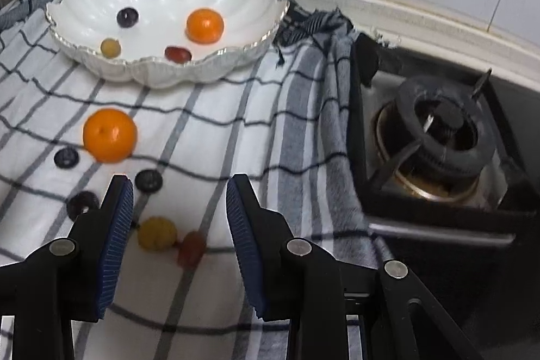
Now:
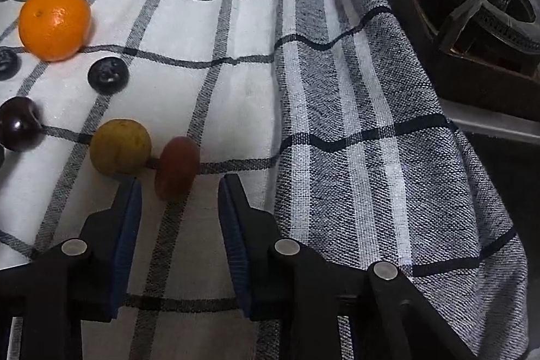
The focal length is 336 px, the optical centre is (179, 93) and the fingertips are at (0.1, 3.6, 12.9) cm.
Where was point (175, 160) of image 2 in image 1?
[191, 244]
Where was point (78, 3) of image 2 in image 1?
[130, 127]
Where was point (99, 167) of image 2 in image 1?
[143, 246]
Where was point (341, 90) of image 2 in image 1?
[303, 206]
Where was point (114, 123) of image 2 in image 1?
[155, 219]
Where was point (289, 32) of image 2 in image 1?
[274, 162]
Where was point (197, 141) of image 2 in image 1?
[206, 233]
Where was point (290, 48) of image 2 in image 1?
[273, 175]
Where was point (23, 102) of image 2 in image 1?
[90, 196]
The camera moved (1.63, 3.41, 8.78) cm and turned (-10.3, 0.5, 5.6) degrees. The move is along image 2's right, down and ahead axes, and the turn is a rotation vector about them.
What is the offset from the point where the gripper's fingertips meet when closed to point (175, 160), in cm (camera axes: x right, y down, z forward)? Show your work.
In image 1: (191, 244)
Lens distortion: too large to triangulate
Depth by eye ≈ 13.8 cm
Right of the camera = (x - centre x) × depth / focal length = (175 - 179) × 13.8 / 336 = -0.2 cm
Down from the camera = (y - centre y) × depth / focal length = (160 - 93) × 13.8 / 336 = 2.8 cm
Offset = (right, down, depth) - fingertips = (-0.2, 2.8, 13.8) - (0.1, 3.6, 12.9) = (-0.3, -0.8, 0.9) cm
Would the fingertips close on that exact spot? maybe
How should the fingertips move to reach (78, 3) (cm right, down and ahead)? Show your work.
In image 1: (130, 127)
Lens distortion: too large to triangulate
Depth by eye ≈ 18.3 cm
Right of the camera ≈ -5.8 cm
Down from the camera ≈ -5.2 cm
Offset = (right, down, depth) - fingertips = (-5.8, -5.2, 18.3) - (0.1, 3.6, 12.9) = (-5.9, -8.8, 5.4) cm
Would the fingertips close on that exact spot? no
